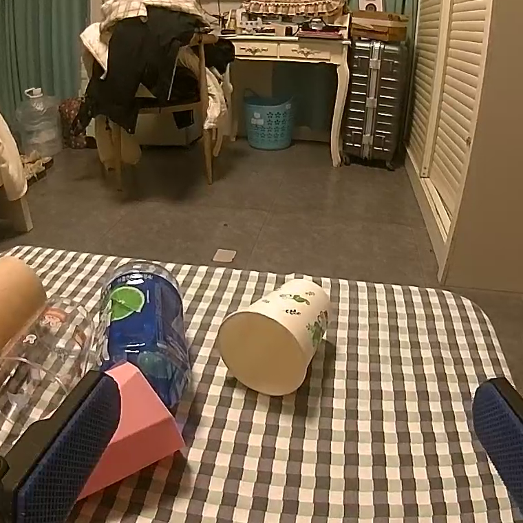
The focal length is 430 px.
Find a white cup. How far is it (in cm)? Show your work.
Location: (270, 340)
Edges: (233, 312), (315, 350)
Apparent span = sqrt((315 - 233)^2 + (350 - 312)^2) = 90 px
Physical span ≈ 6.4 cm
Depth = focal length * physical span / apparent span = 430 * 6.4 / 90 = 30.6 cm
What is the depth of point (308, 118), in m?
2.633
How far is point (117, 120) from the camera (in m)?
1.674
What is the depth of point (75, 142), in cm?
257.4
